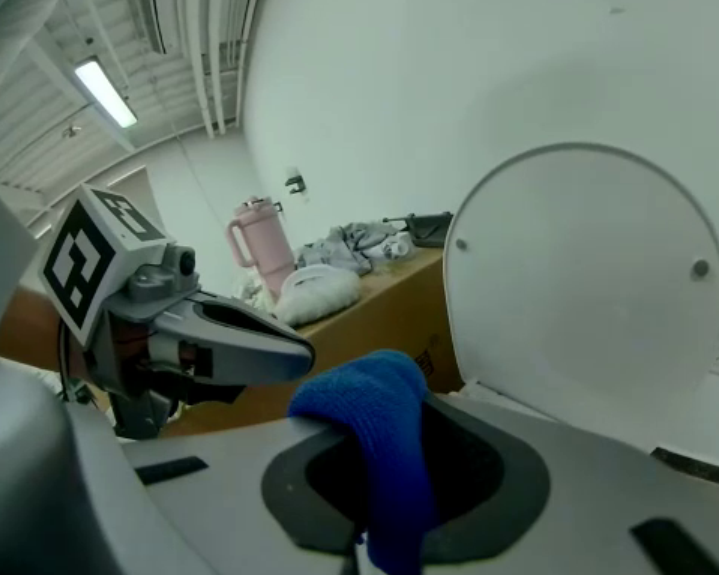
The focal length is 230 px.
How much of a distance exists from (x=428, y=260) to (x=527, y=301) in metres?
0.276

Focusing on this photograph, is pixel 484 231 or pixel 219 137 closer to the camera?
pixel 484 231

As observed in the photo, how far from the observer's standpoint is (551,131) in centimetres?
26.9

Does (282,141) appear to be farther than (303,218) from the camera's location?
No

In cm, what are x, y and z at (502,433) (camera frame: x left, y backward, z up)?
(-4.7, -6.0, -5.2)

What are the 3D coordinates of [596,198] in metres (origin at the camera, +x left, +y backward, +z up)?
(-0.210, -0.128, 0.083)

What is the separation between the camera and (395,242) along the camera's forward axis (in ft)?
1.854

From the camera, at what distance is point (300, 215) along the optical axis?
1.992m

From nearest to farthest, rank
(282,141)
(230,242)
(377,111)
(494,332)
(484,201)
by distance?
(484,201)
(494,332)
(230,242)
(377,111)
(282,141)

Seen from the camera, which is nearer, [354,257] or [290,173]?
[354,257]

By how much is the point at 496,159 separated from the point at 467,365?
0.450 metres

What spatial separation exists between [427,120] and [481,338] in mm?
564

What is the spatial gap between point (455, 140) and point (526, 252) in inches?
16.12

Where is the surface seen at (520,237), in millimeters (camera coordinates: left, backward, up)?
(-184, -218, 59)

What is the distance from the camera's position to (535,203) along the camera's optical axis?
0.612 feet

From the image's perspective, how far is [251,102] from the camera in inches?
82.45

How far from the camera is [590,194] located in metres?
0.132

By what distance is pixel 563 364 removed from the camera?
0.210 m

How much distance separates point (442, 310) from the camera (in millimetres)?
516

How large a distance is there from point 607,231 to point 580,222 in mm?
28

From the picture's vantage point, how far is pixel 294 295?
41.2cm

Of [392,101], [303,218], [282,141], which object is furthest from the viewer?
[303,218]

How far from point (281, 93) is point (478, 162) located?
157.0 cm
